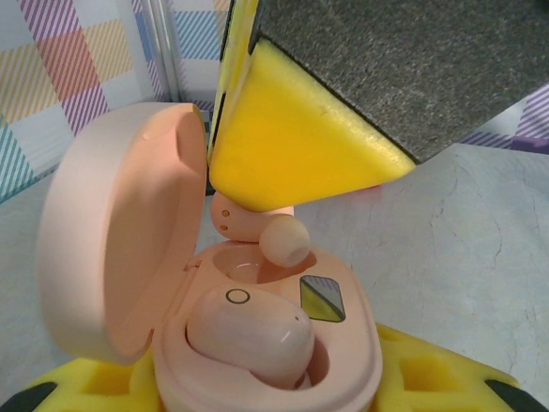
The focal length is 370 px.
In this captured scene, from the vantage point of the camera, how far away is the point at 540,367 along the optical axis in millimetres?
272

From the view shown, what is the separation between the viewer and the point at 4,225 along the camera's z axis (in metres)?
0.442

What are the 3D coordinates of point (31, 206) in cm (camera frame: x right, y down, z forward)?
(-32.0, 0.0, 47.3)

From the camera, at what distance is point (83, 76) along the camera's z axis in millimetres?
592

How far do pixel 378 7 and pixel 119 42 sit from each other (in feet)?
2.348

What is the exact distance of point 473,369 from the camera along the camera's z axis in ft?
0.213

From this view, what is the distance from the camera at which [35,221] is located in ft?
1.456

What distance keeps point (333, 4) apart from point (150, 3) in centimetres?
75.5

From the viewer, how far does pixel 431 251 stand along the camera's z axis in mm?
372

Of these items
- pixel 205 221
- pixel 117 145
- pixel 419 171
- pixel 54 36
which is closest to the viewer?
pixel 117 145

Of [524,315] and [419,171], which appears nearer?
[524,315]

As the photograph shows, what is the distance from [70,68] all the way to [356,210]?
491mm

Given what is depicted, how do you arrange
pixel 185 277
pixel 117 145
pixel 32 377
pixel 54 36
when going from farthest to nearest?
1. pixel 54 36
2. pixel 32 377
3. pixel 185 277
4. pixel 117 145

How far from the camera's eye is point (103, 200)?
5.1 centimetres

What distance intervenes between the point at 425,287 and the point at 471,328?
49 mm

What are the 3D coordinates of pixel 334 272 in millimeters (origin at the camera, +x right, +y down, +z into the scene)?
(14, 16, 87)

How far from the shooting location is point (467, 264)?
356 mm

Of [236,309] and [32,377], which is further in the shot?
[32,377]

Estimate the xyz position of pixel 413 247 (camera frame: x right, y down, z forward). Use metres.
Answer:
(0.142, 0.042, 0.378)

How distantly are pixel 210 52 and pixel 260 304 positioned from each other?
736mm

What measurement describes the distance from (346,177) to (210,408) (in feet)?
0.140

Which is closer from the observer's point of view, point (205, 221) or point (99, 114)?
point (205, 221)

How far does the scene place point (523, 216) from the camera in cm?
40.9
